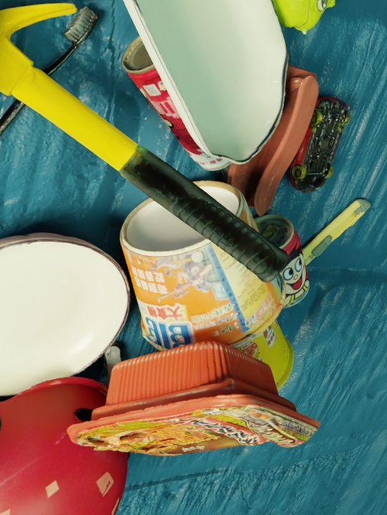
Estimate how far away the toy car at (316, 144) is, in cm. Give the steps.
Edge pixels: (341, 100), (302, 192)
Actual size across the line of sight ≈ 10.9 cm
Apparent size = √((341 - 302)² + (192 - 100)²) = 100 px
Focal length ≈ 660 px
Distance = focal length · actual size / apparent size = 660 · 10.9 / 100 = 71.9 cm
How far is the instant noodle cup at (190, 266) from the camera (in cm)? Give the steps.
Edge pixels: (194, 182), (248, 335)
Actual size across the line of sight ≈ 15.6 cm
Apparent size = √((248 - 194)² + (335 - 182)²) = 162 px
Distance = focal length · actual size / apparent size = 660 · 15.6 / 162 = 63.6 cm
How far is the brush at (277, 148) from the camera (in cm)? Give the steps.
Edge pixels: (314, 73), (248, 204)
Actual size across the line of sight ≈ 14.4 cm
Apparent size = √((314 - 248)² + (204 - 73)²) = 147 px
Distance = focal length · actual size / apparent size = 660 · 14.4 / 147 = 64.7 cm
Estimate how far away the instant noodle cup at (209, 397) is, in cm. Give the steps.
Edge pixels: (70, 439), (317, 421)
Actual size across the line of sight ≈ 22.5 cm
Apparent size = √((317 - 70)² + (439 - 421)²) = 248 px
Distance = focal length · actual size / apparent size = 660 · 22.5 / 248 = 59.9 cm
